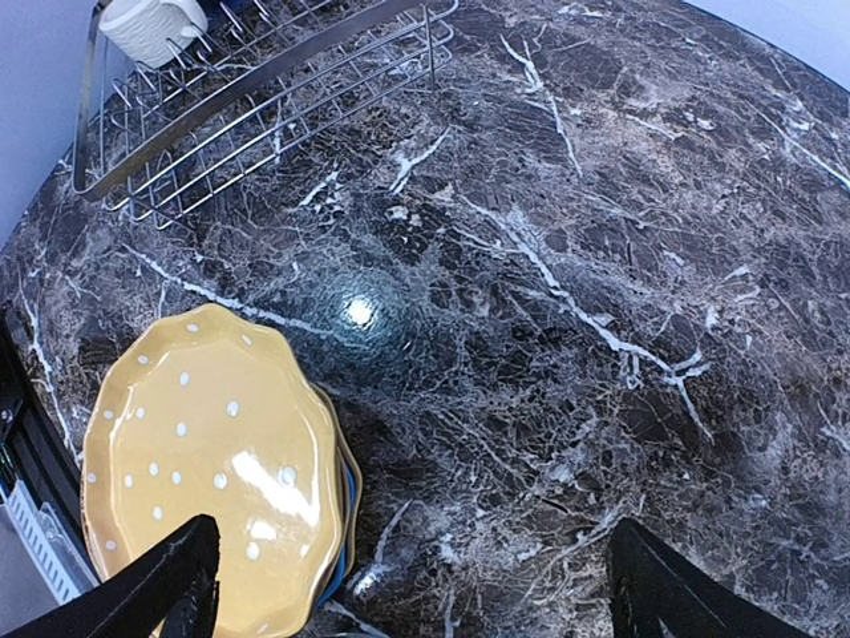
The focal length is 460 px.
Q: How far forward is the cream bird plate at (210, 424), measured from the fingertips along where the gripper points?
A: 12.0 cm.
Q: Align with the cream bird plate at (210, 424): left or right?
A: Left.
